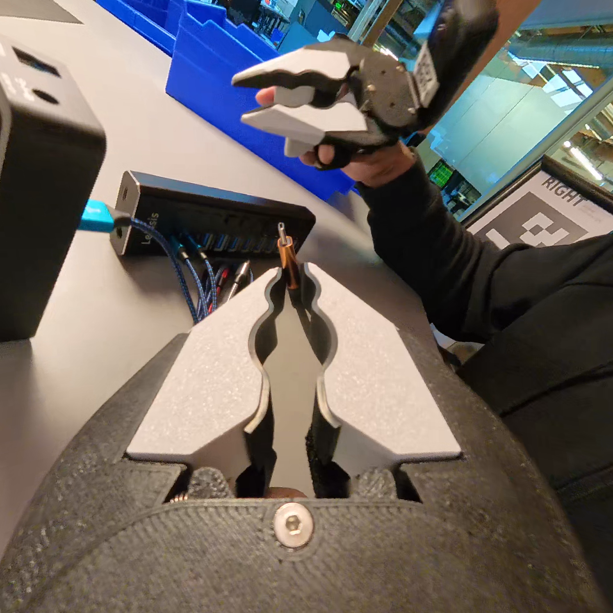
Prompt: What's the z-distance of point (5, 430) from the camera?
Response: 121 millimeters

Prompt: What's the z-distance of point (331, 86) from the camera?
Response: 279 millimeters

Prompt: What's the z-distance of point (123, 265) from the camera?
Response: 205 millimeters

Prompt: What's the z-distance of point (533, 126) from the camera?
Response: 3138 millimeters

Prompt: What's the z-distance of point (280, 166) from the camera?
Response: 482 millimeters

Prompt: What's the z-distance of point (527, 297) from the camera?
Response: 417 millimeters

